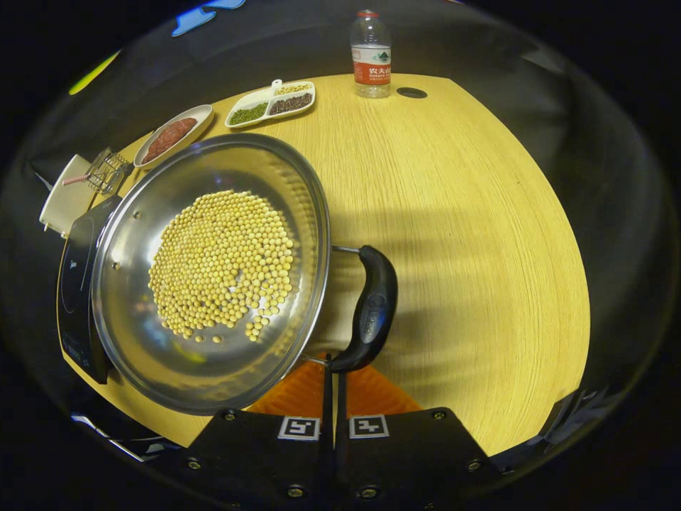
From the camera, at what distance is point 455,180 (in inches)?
8.67

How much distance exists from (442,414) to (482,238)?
18.8 cm

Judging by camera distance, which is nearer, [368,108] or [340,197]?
[340,197]

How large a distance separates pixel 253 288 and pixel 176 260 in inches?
4.29

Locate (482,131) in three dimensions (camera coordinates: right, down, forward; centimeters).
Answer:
(22.2, -21.9, 25.1)

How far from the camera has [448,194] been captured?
0.702ft

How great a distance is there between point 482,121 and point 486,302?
335 millimetres

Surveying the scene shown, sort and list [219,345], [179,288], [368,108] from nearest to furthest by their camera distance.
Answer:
[219,345], [179,288], [368,108]

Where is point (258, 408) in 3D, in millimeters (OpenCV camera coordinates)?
(-35, 75, 73)

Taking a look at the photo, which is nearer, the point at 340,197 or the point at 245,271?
the point at 245,271

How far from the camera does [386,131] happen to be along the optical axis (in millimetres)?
259

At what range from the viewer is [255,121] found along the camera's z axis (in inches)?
11.01

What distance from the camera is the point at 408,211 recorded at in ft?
0.693

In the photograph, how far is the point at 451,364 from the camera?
154 mm

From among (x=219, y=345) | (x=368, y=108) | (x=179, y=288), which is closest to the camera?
(x=219, y=345)

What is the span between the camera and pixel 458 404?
0.138m

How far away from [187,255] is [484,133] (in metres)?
0.443

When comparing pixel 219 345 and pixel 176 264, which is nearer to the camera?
pixel 219 345

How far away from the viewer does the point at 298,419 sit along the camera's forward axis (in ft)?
0.203

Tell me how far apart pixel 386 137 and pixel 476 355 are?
29.4cm

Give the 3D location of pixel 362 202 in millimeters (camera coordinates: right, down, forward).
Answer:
(22, -60, 220)

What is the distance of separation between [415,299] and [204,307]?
191 mm

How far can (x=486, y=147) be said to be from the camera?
0.778 feet
